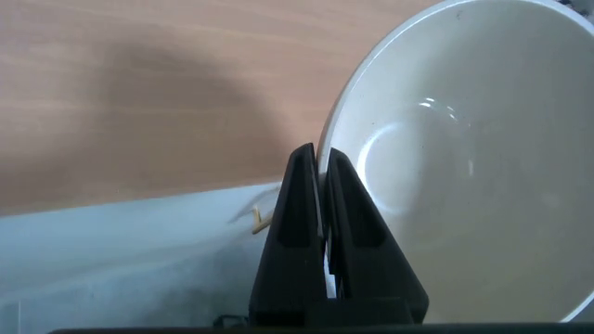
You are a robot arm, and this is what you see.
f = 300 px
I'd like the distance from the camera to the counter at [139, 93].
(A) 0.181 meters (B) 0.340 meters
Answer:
A
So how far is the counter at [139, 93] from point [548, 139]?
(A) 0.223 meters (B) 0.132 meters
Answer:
A
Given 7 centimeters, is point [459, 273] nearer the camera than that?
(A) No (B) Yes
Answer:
A
